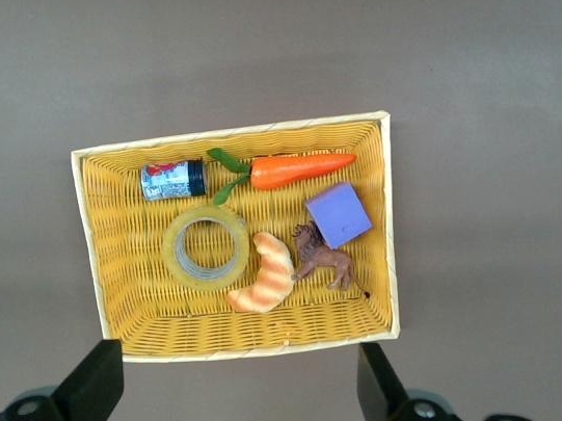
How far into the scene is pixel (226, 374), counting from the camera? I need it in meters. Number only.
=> 0.596
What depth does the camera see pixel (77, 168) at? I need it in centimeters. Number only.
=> 48.6
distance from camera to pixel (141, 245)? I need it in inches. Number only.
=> 22.2
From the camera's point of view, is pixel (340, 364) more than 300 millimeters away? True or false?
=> True
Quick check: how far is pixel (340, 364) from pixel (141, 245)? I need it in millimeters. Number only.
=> 338
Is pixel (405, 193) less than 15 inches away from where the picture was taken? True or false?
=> False
